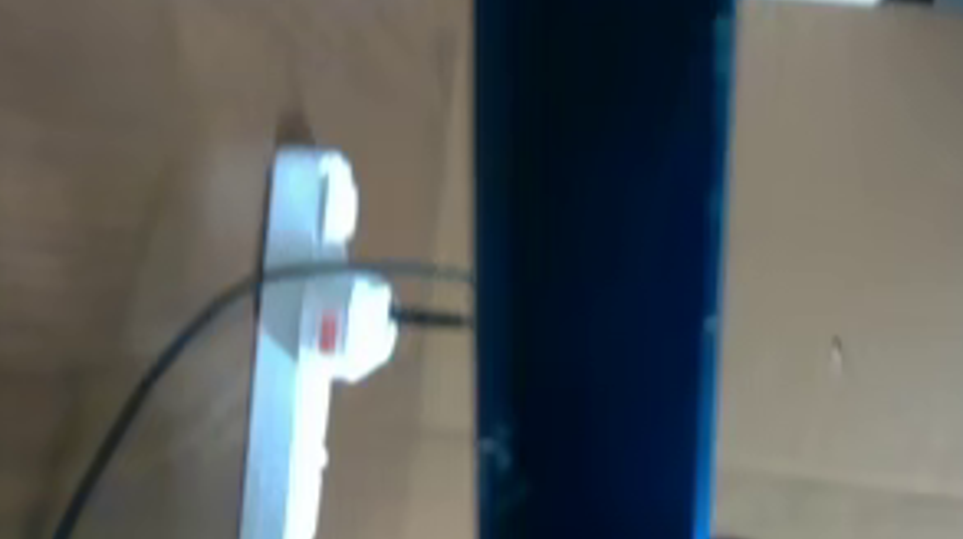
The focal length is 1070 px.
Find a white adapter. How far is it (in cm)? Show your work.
Pixel: (327, 320)
Edge pixels: (253, 352), (381, 361)
Span in the image = sqrt((381 - 253)^2 + (361 - 352)^2) = 128 px
Actual span: about 6.2 cm
Distance from the camera = focal length * actual span / span in the image = 1070 * 6.2 / 128 = 51.8 cm
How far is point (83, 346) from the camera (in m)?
0.359
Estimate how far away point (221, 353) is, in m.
0.483
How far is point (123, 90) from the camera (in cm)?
36.6
